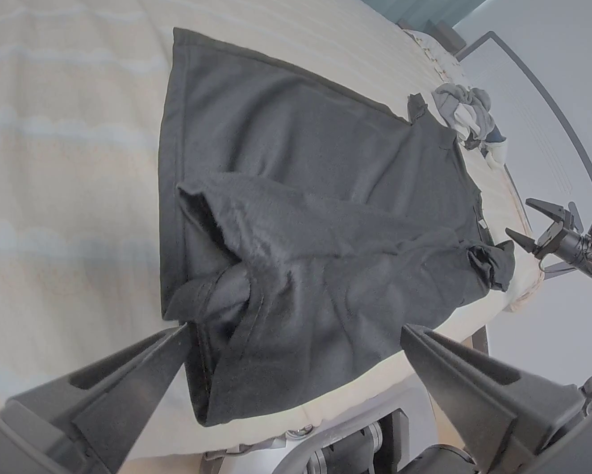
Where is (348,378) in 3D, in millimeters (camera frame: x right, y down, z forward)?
(39, 106, 158)

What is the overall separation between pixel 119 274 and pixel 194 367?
0.063m

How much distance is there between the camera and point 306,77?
0.787ft

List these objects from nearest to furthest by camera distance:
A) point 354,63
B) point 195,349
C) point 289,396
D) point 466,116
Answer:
point 195,349
point 289,396
point 354,63
point 466,116

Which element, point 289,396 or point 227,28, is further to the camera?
point 227,28

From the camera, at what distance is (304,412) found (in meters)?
0.145

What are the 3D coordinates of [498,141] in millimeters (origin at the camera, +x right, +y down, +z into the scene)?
(788, -349, 670)

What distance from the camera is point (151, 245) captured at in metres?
0.120

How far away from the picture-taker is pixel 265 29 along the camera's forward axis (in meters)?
0.247

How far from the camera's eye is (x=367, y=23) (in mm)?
580

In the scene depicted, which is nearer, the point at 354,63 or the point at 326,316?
the point at 326,316

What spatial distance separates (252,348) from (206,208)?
86 millimetres

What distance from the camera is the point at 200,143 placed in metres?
0.144

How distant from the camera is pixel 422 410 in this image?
43.1 centimetres

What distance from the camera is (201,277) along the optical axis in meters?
0.127

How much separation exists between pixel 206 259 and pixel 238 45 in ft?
0.799

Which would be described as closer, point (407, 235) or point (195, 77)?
point (195, 77)

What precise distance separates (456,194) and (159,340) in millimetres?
478

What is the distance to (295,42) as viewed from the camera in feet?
0.895

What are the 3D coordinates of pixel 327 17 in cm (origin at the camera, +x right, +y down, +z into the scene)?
(7.4, -50.2, 39.5)

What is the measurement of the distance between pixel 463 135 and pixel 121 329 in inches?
31.53

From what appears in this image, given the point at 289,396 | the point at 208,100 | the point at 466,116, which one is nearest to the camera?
the point at 289,396

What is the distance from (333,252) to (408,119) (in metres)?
0.372
